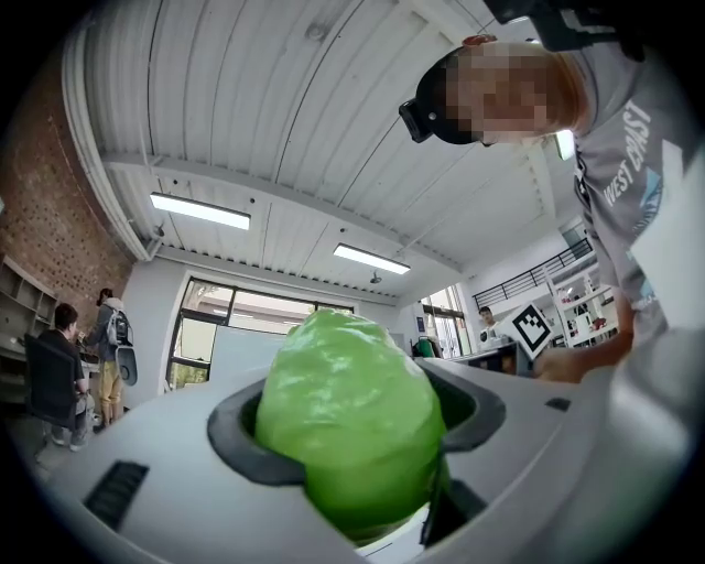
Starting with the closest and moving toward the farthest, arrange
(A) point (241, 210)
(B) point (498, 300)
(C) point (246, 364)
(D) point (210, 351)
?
(A) point (241, 210), (C) point (246, 364), (D) point (210, 351), (B) point (498, 300)

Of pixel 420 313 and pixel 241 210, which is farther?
pixel 420 313

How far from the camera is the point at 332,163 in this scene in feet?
4.65

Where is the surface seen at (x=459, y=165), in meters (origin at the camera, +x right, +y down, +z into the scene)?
(1.105, -1.231, 1.378)

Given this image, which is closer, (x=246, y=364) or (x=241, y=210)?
(x=241, y=210)

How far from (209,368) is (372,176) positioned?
3230 mm

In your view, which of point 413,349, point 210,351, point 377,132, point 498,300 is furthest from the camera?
point 498,300

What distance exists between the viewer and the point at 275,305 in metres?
3.32

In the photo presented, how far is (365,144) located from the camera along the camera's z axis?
126.2 centimetres

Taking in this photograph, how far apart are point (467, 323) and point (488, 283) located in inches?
94.49

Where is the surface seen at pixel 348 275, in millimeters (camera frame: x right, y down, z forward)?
(-148, -115, 3441)

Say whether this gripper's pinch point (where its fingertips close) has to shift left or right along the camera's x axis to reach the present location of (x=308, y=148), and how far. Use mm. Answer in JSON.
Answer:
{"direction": "left", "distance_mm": 438}

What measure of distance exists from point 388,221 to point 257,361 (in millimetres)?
2780

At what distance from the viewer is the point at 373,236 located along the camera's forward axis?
2077 millimetres

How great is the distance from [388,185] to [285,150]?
1.10 m

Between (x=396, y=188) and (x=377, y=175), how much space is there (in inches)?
10.83

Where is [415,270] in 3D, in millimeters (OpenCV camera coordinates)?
(1245, -228, 3317)

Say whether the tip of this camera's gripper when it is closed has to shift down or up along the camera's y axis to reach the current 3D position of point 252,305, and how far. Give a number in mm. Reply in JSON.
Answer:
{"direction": "down", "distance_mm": 445}

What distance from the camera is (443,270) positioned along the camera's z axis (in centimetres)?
330.4

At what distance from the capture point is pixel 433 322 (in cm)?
569.6

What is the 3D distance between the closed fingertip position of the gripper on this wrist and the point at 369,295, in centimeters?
407.1

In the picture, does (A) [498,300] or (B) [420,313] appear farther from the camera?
(A) [498,300]

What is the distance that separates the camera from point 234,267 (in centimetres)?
271.2

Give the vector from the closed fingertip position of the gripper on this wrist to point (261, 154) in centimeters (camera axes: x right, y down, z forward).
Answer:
(-91.1, -127.3, 112.6)

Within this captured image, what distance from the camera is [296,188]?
1.63 meters

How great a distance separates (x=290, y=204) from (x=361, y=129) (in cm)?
99.3

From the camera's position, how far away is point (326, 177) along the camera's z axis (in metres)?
1.55
